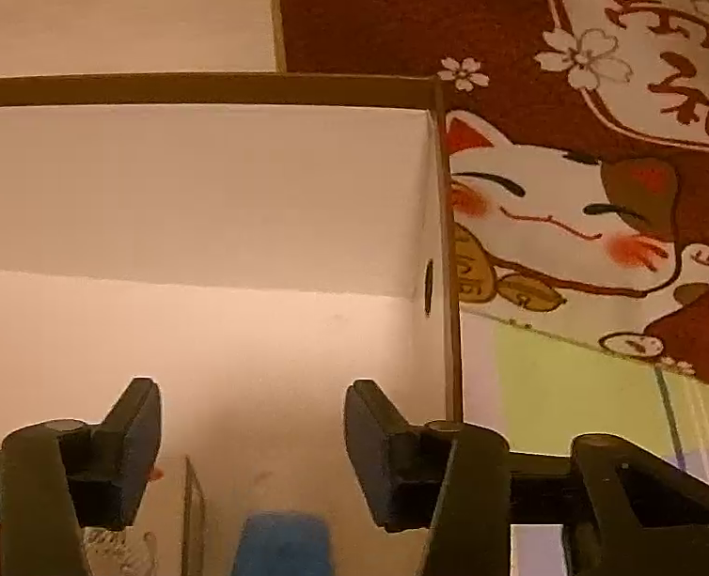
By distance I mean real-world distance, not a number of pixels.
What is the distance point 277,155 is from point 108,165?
0.069 meters

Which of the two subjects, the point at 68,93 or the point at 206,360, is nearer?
the point at 68,93

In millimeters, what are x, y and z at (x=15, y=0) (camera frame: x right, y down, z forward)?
(-212, -182, 383)

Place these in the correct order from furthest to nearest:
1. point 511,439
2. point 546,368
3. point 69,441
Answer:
point 546,368, point 511,439, point 69,441

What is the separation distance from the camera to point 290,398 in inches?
11.24

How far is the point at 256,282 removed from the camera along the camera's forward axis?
31.5 centimetres

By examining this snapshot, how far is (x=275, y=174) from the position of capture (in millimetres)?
263

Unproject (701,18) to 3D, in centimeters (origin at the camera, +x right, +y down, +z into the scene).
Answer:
(10.5, -7.6, 18.0)

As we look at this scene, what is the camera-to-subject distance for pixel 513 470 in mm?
93

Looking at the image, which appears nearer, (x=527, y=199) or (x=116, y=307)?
(x=527, y=199)

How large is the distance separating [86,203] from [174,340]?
2.79 inches

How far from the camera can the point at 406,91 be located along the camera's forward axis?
0.765 feet

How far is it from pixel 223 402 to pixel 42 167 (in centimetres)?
12.2

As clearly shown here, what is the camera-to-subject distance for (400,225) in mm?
281

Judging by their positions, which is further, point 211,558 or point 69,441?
point 211,558

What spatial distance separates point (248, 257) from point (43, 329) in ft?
0.336

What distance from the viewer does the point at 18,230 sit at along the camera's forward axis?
29.8cm

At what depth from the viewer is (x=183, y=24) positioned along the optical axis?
16.15 inches

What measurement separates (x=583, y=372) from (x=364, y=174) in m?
0.130

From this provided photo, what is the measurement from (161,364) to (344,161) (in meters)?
0.118

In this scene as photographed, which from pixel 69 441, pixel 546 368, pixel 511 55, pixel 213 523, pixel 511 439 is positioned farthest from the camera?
pixel 546 368

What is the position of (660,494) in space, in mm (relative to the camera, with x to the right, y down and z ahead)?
(39, 26, 81)

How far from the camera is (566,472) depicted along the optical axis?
9.2 centimetres
